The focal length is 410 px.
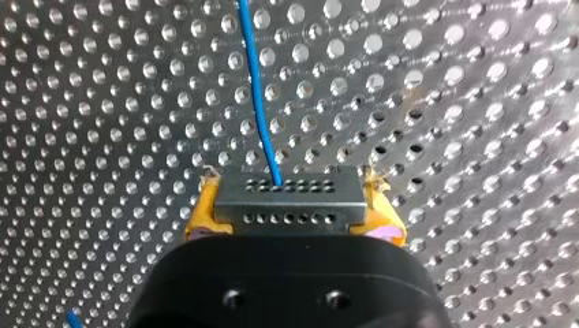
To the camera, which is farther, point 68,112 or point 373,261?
point 68,112

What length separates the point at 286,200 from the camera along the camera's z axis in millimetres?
120

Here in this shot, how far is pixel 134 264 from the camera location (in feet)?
1.079

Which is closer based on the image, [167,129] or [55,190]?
[167,129]

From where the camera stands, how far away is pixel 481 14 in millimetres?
205

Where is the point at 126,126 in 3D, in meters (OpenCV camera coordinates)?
(-0.112, -0.033, 0.281)

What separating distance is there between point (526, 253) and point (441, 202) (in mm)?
58

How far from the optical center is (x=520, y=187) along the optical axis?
0.233 meters

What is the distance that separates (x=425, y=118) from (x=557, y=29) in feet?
0.242

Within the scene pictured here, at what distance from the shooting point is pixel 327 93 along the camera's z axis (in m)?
0.240

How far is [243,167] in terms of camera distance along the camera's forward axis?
0.272 metres

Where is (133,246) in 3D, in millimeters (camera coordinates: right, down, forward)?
(-123, 56, 322)

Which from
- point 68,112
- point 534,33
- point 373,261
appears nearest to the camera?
point 373,261

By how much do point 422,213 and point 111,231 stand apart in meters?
0.232

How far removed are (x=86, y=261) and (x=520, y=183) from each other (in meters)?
0.325

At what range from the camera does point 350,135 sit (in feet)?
0.813

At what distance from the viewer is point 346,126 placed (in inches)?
9.68
